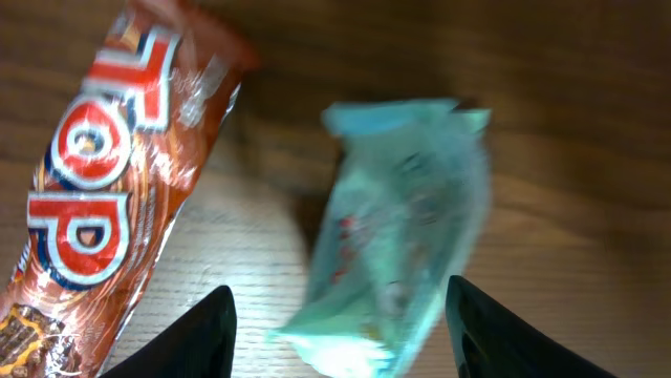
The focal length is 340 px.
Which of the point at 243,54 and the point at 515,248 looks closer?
the point at 243,54

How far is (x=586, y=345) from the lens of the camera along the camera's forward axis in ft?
0.617

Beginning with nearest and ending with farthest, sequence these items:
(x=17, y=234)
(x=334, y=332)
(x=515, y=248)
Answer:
1. (x=334, y=332)
2. (x=17, y=234)
3. (x=515, y=248)

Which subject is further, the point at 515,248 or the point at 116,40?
the point at 515,248

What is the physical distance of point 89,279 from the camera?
0.117m

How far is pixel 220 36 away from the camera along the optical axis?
0.401ft

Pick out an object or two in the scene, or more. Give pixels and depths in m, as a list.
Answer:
- TOP bar (100,211): 0.116 m
- teal packet (404,252): 0.115 m

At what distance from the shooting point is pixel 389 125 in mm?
134

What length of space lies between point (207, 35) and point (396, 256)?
0.102 meters

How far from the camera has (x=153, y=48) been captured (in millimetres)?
111

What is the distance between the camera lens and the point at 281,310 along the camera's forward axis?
154mm

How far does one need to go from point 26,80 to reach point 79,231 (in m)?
0.059

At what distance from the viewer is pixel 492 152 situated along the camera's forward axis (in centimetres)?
15.6

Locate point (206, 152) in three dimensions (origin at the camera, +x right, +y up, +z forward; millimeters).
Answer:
(-46, 13, 123)

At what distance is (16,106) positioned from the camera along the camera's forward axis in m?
0.122

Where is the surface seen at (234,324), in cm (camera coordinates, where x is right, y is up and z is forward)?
(-2.9, -4.0, 9.9)

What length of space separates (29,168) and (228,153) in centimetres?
7.3

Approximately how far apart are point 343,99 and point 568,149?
4.45 inches
